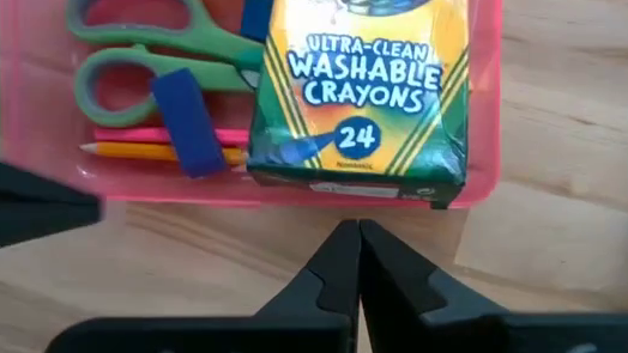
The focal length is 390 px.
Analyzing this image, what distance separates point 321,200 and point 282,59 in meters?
0.081

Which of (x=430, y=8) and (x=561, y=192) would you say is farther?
(x=561, y=192)

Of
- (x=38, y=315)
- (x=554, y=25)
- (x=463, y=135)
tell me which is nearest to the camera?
(x=463, y=135)

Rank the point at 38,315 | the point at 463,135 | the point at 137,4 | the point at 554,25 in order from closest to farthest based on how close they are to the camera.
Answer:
the point at 463,135, the point at 554,25, the point at 137,4, the point at 38,315

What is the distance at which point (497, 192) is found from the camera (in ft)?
0.586

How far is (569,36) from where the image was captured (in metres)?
0.169

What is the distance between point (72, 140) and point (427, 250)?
0.193m

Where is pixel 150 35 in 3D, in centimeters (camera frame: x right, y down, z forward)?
(-7.8, -6.7, 18.4)

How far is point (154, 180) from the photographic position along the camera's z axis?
8.00 inches

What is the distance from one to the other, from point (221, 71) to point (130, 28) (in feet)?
0.168

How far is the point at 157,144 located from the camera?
0.193 m

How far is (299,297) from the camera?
0.063 meters

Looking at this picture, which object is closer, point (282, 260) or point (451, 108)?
point (451, 108)

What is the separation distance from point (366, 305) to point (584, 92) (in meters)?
0.153

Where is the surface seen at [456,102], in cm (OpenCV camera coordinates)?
(4.6, -2.4, 12.4)

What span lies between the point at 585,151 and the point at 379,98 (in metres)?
0.114

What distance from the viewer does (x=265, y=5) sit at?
0.582 feet

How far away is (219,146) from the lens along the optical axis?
18.1 centimetres

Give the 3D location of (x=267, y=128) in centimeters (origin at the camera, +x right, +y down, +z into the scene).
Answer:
(-1.5, -1.6, 12.9)

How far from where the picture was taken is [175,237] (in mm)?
204

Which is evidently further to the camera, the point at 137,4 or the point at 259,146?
the point at 137,4

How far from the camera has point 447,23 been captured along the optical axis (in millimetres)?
126
